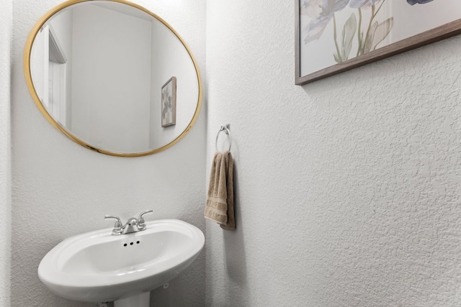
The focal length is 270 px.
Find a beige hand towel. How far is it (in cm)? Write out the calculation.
Position in the image: (221, 192)
Edges: (221, 152), (221, 227)
Span in pixels = 227 - 152 = 75 px
Physical span ~ 29.4 cm
Distance = focal length * physical span / span in pixels = 270 * 29.4 / 75 = 105.8 cm
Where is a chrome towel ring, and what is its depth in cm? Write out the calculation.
Position in the image: (227, 133)
Edges: (217, 150), (227, 124)
Span in pixels = sqrt((227 - 217)**2 + (150 - 124)**2) = 28 px
Physical span ~ 11.8 cm
Distance = focal length * physical span / span in pixels = 270 * 11.8 / 28 = 113.8 cm
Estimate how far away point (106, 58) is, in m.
1.161
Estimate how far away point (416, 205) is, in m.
0.594
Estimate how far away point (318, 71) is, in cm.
75.0
